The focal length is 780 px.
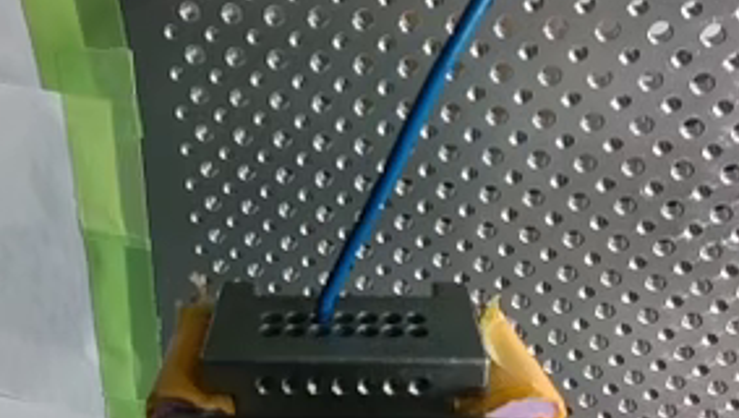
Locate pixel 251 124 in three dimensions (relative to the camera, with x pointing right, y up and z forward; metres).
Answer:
(-0.057, 0.041, 0.377)

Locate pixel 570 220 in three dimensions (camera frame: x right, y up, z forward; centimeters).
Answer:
(9.4, -0.6, 37.2)

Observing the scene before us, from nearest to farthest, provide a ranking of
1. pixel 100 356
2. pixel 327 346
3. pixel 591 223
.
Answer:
pixel 327 346 < pixel 591 223 < pixel 100 356

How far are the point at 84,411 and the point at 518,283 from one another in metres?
0.303

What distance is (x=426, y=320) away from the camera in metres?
0.120

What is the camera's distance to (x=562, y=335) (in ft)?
1.340

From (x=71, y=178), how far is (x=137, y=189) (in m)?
0.038

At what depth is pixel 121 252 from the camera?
17.02 inches

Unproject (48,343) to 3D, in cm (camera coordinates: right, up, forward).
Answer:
(-20.3, -8.5, 48.9)

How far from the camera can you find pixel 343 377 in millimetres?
112

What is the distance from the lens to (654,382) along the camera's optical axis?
411 mm

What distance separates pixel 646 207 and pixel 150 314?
0.276 meters

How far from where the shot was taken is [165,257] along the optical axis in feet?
1.406

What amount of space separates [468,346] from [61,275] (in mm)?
392

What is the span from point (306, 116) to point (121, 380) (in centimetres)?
22.7

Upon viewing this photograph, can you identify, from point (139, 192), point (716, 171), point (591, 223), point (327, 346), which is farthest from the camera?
point (139, 192)

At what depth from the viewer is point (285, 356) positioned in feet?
0.365

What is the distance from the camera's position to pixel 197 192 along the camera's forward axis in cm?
40.2

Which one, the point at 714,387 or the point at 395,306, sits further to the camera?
the point at 714,387

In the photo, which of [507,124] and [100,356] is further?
[100,356]

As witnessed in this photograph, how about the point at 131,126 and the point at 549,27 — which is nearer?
the point at 549,27

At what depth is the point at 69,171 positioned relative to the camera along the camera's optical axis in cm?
41.3

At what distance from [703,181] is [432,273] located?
0.132 m
